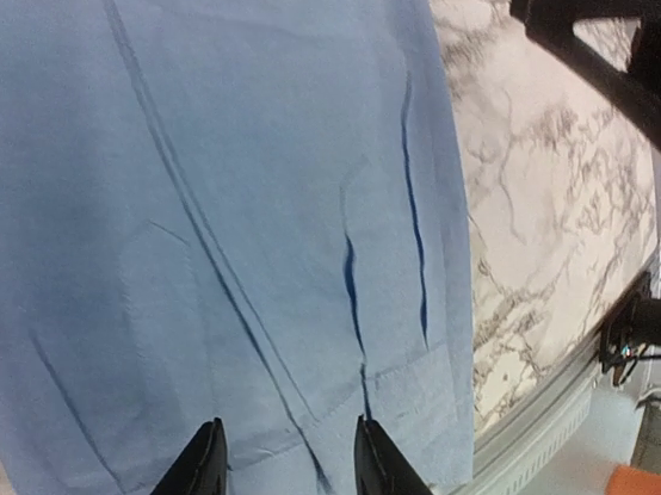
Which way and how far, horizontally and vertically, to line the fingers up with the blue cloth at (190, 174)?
40 millimetres to the left, 42 millimetres up
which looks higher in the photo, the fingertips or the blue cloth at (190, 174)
The blue cloth at (190, 174)
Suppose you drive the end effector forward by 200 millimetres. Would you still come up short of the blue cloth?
No
